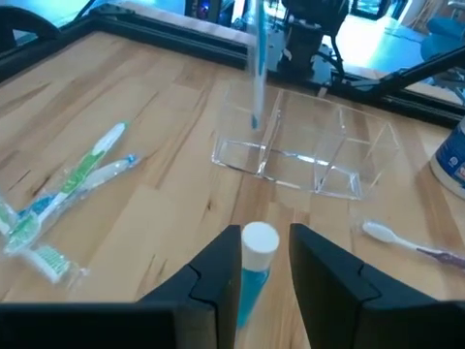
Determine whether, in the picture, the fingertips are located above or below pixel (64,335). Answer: In the picture, the fingertips are above pixel (64,335).
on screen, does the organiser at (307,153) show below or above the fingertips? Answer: The organiser at (307,153) appears above the fingertips in the image.
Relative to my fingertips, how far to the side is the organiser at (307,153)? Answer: Probably 3.0 inches right.
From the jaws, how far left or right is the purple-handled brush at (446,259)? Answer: It's 7.7 inches right.
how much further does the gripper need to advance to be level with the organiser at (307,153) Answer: 11.7 inches more.
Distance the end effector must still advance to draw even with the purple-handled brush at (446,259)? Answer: The purple-handled brush at (446,259): 6.6 inches.
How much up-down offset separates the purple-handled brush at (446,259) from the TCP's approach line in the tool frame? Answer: Go 5.0 inches down.
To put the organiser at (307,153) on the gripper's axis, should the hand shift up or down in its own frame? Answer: Move down.
